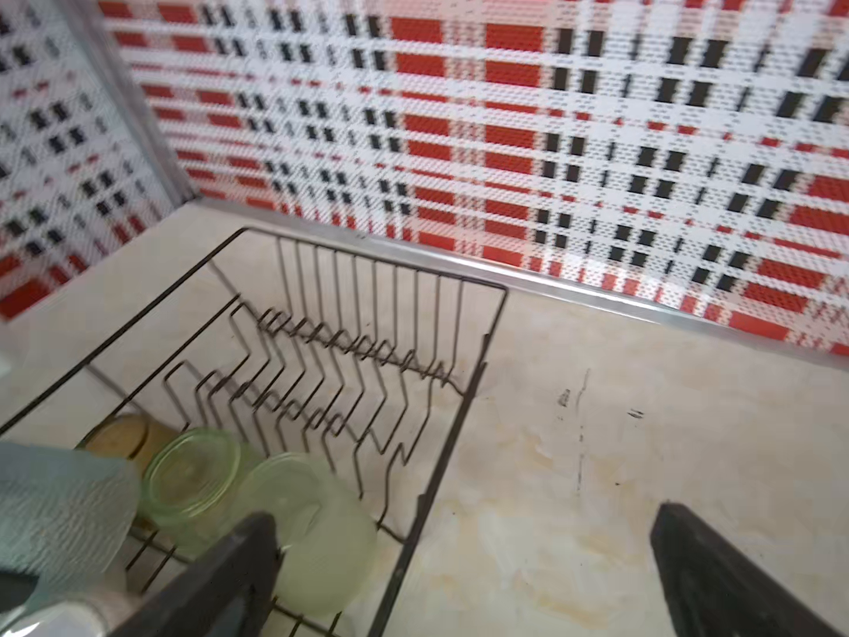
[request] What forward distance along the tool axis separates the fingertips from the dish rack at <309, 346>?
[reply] 36.8 centimeters
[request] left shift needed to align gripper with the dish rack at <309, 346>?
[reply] yep
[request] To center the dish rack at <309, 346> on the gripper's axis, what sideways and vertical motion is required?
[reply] left 19.4 centimeters, then down 16.5 centimeters
